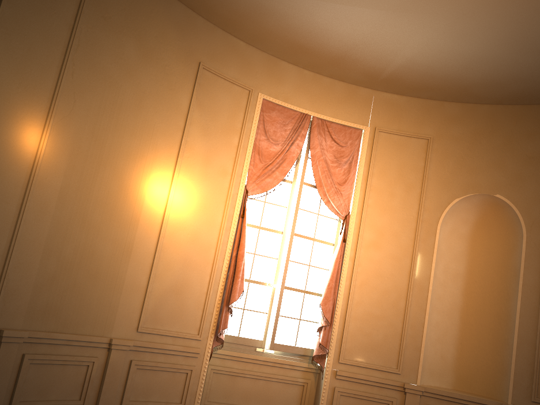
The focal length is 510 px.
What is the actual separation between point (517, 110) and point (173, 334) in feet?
15.2

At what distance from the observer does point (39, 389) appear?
13.8ft

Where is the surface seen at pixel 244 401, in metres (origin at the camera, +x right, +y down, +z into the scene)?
(-0.28, 2.19, 5.56)

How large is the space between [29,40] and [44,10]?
282mm

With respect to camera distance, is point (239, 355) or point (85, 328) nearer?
point (85, 328)

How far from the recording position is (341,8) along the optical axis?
4.86 m

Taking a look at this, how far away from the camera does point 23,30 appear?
3899 millimetres

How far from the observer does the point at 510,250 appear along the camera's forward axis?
5819 millimetres

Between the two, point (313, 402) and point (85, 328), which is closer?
point (85, 328)

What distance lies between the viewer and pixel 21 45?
3897 millimetres

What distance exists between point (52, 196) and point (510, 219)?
15.9ft

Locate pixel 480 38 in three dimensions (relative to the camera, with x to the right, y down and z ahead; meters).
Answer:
(2.02, -1.57, 4.87)

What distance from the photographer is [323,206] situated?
5.97 meters

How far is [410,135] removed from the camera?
20.2 feet

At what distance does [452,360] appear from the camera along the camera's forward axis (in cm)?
585

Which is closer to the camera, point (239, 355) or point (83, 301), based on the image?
point (83, 301)

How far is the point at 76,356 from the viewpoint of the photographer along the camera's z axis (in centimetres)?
445

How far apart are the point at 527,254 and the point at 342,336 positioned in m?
2.22

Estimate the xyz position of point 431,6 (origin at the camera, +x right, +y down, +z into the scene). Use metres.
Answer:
(1.44, -1.75, 4.56)

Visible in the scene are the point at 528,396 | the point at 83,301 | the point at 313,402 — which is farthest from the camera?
the point at 313,402

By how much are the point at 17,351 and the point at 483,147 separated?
205 inches

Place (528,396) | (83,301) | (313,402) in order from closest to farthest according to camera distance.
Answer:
(83,301) < (528,396) < (313,402)

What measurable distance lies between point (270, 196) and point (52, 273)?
2577 mm
